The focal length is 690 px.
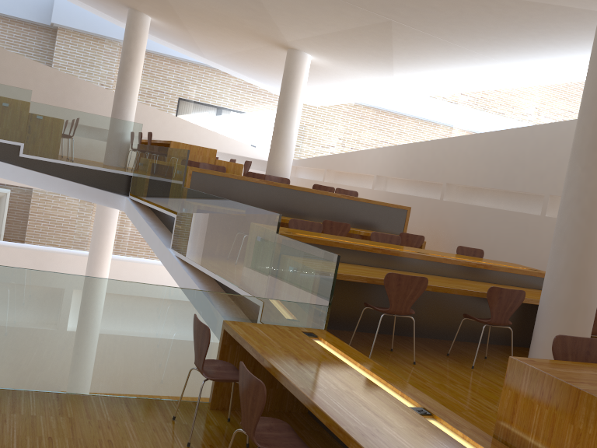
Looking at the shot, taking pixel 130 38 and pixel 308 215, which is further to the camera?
pixel 130 38

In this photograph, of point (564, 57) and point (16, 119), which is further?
point (16, 119)

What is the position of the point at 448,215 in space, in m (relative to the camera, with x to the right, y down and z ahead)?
(2.19, -0.12, 10.06)

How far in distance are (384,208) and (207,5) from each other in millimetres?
4206

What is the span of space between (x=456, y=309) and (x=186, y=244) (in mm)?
3175

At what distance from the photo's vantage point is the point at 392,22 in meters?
8.47

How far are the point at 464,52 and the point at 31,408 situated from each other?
22.8 feet

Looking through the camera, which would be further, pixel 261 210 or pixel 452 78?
pixel 452 78

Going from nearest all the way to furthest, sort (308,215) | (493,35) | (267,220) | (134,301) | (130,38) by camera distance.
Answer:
1. (134,301)
2. (267,220)
3. (493,35)
4. (308,215)
5. (130,38)

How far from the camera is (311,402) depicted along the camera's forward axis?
10.5 ft

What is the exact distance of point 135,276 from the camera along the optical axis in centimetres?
1534

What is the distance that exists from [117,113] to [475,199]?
6924 mm

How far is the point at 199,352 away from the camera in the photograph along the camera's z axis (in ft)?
13.3

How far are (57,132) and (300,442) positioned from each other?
8.12 meters

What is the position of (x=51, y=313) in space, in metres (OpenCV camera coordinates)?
(-1.55, 0.56, 4.37)

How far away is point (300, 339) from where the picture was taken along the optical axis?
14.6 ft

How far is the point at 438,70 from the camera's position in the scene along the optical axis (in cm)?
1022

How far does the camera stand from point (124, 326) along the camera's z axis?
4515 mm

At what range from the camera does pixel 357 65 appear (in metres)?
11.5

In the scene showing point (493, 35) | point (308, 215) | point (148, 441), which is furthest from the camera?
point (308, 215)

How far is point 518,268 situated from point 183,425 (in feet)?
13.3

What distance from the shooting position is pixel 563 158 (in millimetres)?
8085

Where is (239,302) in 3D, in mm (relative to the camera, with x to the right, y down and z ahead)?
(-402, 536, 4726)
